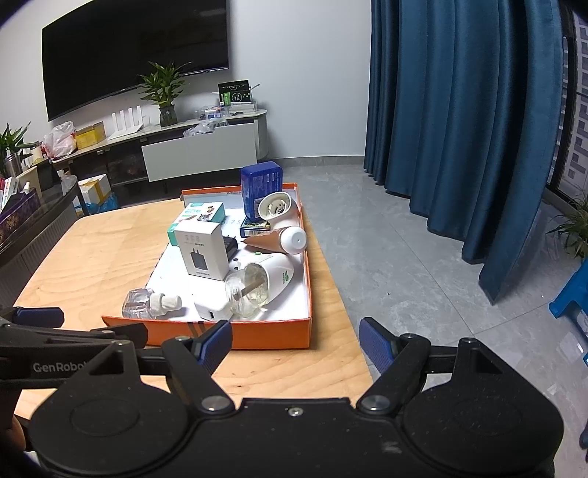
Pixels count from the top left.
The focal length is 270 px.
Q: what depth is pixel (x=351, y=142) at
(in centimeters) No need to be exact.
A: Estimated at 179 centimeters.
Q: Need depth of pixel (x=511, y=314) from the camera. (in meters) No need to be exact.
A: It's 0.75 meters away.
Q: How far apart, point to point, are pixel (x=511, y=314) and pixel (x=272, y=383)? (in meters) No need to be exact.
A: It's about 0.95 meters.
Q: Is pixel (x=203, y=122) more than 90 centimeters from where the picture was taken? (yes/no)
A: yes
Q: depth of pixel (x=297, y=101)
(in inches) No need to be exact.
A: I'd say 62 inches.
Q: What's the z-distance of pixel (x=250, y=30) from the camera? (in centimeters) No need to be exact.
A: Looks like 123 centimeters.
